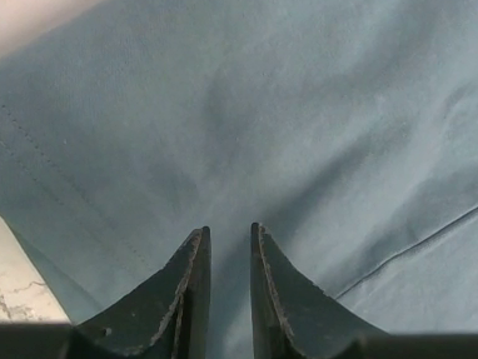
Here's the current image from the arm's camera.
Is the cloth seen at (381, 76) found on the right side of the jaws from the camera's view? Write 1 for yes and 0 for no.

1

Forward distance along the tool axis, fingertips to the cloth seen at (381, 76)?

2.5 inches.

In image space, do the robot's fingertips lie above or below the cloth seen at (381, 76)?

Below.

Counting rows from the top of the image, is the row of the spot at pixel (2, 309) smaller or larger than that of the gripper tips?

Larger.

